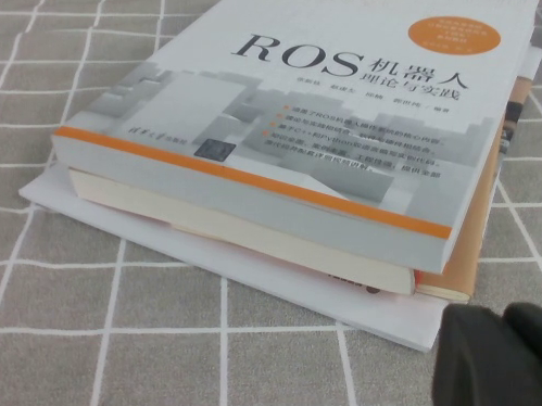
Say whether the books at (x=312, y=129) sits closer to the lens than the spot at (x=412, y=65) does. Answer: yep
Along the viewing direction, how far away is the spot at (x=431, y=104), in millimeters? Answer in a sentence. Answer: The distance between the lens and the spot at (x=431, y=104) is 311 mm.
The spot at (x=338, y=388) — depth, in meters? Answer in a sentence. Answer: In this image, the depth of the spot at (x=338, y=388) is roughly 0.25 m.
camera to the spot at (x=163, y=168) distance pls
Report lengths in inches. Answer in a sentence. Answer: The spot at (x=163, y=168) has a depth from the camera of 11 in.
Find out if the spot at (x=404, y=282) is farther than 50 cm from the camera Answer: nope
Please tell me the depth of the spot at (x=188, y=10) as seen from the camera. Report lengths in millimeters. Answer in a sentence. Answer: The distance from the camera to the spot at (x=188, y=10) is 510 mm.
